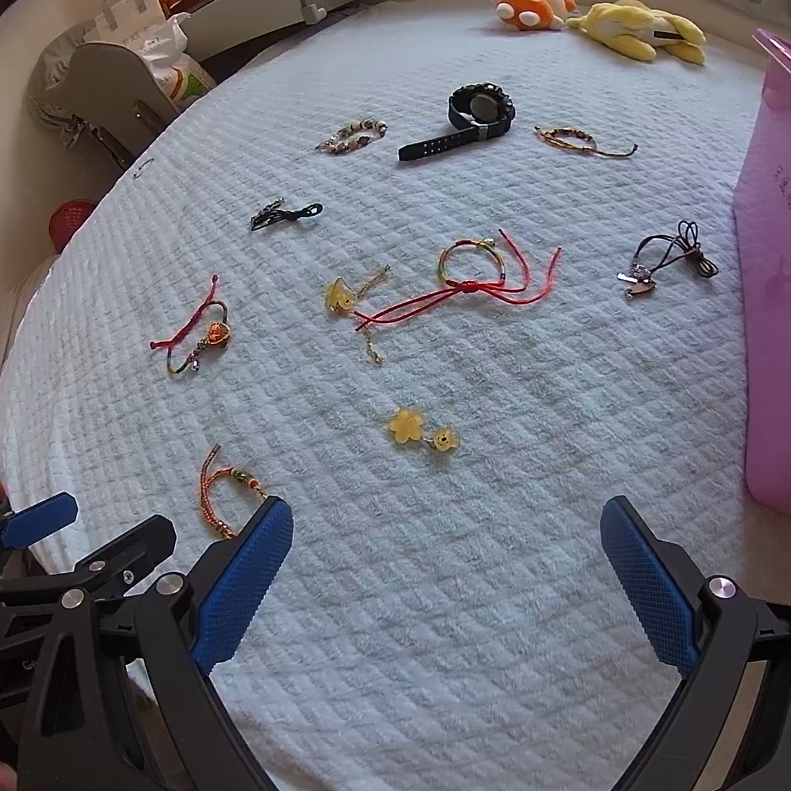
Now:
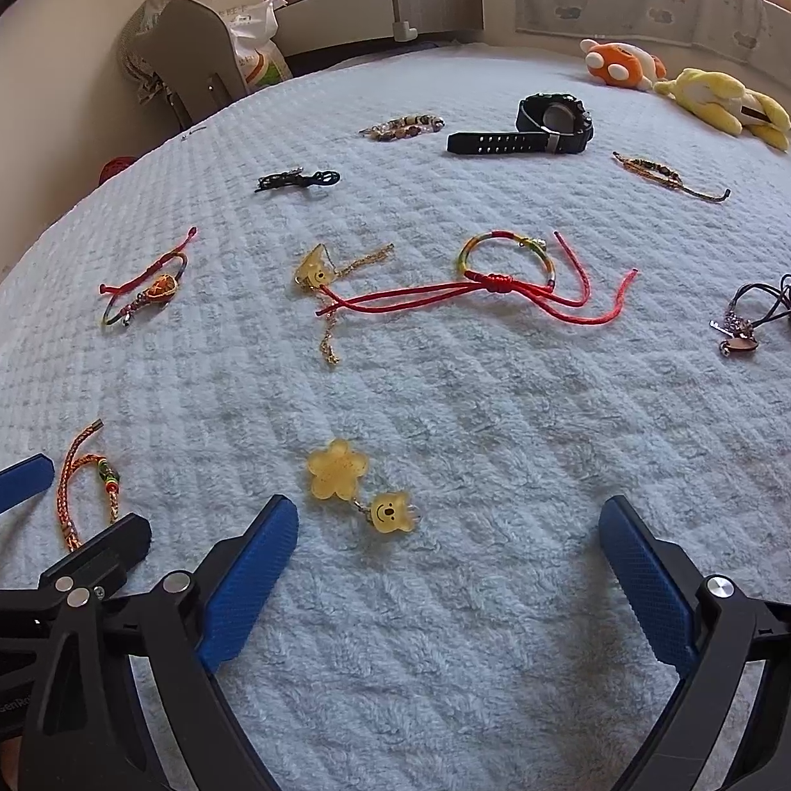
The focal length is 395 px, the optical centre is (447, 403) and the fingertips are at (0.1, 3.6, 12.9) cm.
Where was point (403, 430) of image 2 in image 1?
[437, 393]
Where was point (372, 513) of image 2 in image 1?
[434, 441]
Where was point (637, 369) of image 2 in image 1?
[566, 324]
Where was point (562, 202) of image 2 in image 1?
[499, 197]
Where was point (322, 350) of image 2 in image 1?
[369, 354]
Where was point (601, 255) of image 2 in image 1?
[534, 240]
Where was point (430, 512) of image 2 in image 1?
[464, 434]
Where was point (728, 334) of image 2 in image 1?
[632, 280]
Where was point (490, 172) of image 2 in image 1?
[439, 178]
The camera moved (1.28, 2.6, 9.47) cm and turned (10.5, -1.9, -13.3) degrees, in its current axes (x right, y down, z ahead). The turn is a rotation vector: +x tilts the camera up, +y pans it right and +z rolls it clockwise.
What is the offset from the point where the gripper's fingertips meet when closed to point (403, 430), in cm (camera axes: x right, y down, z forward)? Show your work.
Same point in image 1: (437, 393)
Lens distortion: small
With the camera's turn undone = (437, 393) rotated by (-10.5, 1.9, 13.3) degrees = (444, 465)
Shift in x = 444 - 403 = 41 px
Pixels from centre = 444 - 447 = -3 px
Depth = (focal length · move right - pixels from centre · move ahead) / shift = (395 · 1.28 - (-3) · 9.47) / 41 = (505.6 - (-28.41)) / 41 = 534.01 / 41 = 13.0 cm
Right of the camera = (x - centre x) · depth / focal length = (403 - 447) · 13.0 / 395 = -1.4 cm
Down from the camera = (y - centre y) · depth / focal length = (430 - 403) · 13.0 / 395 = 0.9 cm
From the fingertips = (right, down, depth) - fingertips = (-1.4, 0.9, 13.0) - (0.1, 3.6, 12.9) = (-1.5, -2.7, 0.1) cm
Would the fingertips close on that exact spot? no
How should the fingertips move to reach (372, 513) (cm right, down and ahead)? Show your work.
Same point in image 1: (434, 441)
Lens distortion: too large to triangulate
Estimated depth ≈ 10.8 cm
Right of the camera = (x - centre x) · depth / focal length = (372 - 447) · 10.8 / 395 = -2.1 cm
Down from the camera = (y - centre y) · depth / focal length = (513 - 403) · 10.8 / 395 = 3.0 cm
From the fingertips = (right, down, depth) - fingertips = (-2.1, 3.0, 10.8) - (0.1, 3.6, 12.9) = (-2.2, -0.6, -2.1) cm
Would the fingertips close on that exact spot? maybe
